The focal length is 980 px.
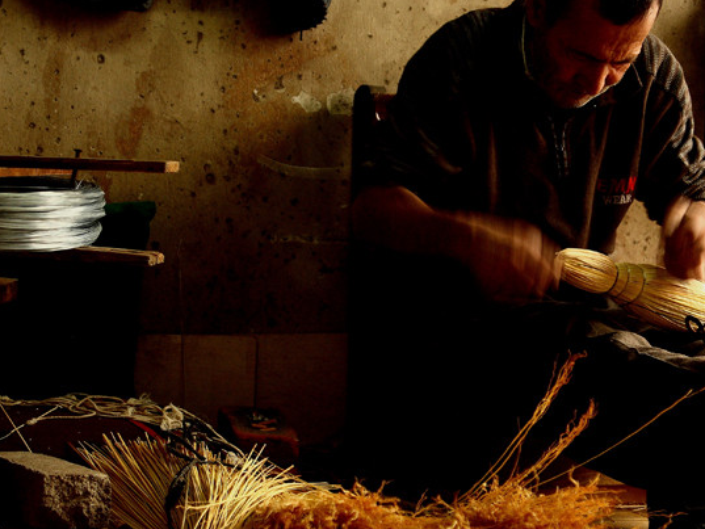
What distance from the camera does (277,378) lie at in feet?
11.7

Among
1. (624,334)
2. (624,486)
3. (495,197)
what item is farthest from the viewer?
(624,486)

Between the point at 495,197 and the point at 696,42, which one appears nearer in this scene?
the point at 495,197

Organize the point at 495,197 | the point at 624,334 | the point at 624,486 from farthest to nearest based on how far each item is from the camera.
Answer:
the point at 624,486 → the point at 495,197 → the point at 624,334

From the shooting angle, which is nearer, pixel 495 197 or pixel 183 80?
pixel 495 197

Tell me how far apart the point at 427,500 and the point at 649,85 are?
1.33 m

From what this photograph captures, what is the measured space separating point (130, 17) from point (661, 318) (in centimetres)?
199

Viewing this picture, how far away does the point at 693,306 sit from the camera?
2470mm

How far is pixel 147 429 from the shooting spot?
2.73 metres

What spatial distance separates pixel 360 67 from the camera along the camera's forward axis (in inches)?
139

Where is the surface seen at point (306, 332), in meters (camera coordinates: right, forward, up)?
(-0.17, 3.58, -0.25)

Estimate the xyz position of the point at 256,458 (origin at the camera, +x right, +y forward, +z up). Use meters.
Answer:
(-0.27, 2.74, -0.55)

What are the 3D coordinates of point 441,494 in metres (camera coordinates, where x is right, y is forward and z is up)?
(0.25, 2.70, -0.64)

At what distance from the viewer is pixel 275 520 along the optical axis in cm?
192

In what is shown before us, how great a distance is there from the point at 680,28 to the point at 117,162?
7.93ft

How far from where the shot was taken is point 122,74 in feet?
10.9

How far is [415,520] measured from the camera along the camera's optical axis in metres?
1.93

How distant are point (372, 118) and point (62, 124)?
1.04 m

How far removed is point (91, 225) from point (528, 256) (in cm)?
113

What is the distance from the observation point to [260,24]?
11.2ft

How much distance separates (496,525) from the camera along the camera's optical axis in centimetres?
191

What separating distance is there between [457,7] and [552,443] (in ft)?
5.95
